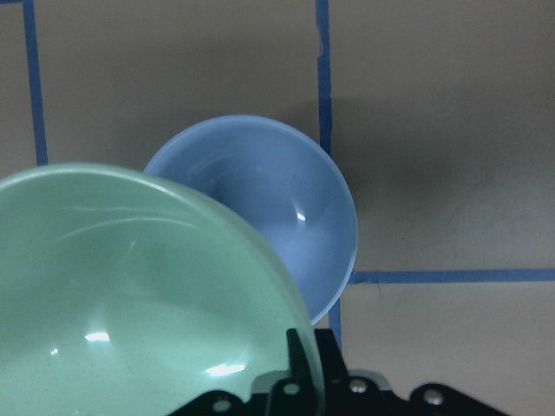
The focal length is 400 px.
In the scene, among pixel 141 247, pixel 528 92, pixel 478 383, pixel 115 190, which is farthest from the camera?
pixel 478 383

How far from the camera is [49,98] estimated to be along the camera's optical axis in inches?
13.19

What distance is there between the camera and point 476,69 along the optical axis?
308 millimetres

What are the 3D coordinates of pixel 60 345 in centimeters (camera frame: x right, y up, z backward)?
(-9.7, -6.0, -17.7)

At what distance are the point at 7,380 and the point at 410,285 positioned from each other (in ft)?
0.89

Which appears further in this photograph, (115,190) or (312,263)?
(312,263)

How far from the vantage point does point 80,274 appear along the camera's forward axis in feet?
0.58

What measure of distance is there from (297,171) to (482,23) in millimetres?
180

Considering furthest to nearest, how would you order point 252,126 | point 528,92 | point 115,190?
point 528,92
point 252,126
point 115,190

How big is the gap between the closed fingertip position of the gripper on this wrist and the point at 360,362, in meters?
0.20

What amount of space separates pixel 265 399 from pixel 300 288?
191 millimetres

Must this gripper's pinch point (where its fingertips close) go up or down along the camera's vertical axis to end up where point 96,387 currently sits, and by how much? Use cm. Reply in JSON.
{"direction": "down", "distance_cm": 2.2}

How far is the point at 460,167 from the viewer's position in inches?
12.43

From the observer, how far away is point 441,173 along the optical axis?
1.040 feet

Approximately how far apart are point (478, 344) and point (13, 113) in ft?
1.42

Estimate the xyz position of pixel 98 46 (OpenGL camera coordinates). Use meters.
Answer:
(-0.148, 0.133, -0.328)

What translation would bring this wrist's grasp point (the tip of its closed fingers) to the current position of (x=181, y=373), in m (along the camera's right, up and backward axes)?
(-0.057, -0.018, -0.024)

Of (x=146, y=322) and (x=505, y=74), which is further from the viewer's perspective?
(x=505, y=74)

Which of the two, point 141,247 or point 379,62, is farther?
point 379,62

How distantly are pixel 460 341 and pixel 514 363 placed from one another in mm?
47

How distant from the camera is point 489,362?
328mm

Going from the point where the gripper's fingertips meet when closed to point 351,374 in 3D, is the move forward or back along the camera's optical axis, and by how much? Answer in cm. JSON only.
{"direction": "back", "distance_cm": 3.9}

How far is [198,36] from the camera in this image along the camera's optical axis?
1.054 ft

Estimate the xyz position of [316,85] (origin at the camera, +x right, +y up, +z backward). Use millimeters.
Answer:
(29, 98, -318)

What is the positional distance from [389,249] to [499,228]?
0.283ft

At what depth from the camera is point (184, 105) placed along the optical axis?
1.074 ft

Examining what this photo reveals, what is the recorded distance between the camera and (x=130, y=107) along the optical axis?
0.33 m
